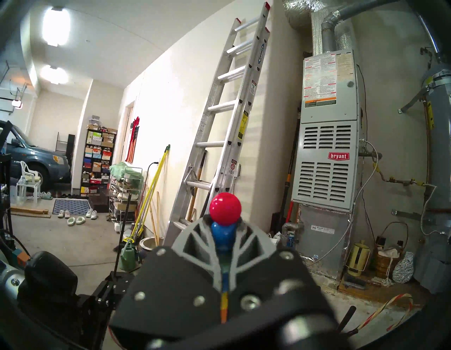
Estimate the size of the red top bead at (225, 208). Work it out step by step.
True size ≈ 2.0 cm
Endpoints: (216, 222), (234, 195)
Size in pixels = √((234 - 216)² + (222 - 195)²) = 32 px
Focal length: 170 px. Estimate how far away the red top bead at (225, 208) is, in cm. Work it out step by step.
Depth = focal length × true size / size in pixels = 170 × 2.0 / 32 = 10.6 cm
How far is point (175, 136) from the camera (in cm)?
214.3
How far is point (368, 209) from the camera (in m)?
1.291
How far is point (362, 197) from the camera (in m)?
1.342
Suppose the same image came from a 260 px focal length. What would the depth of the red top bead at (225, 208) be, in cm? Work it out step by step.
Depth = focal length × true size / size in pixels = 260 × 2.0 / 32 = 16.2 cm
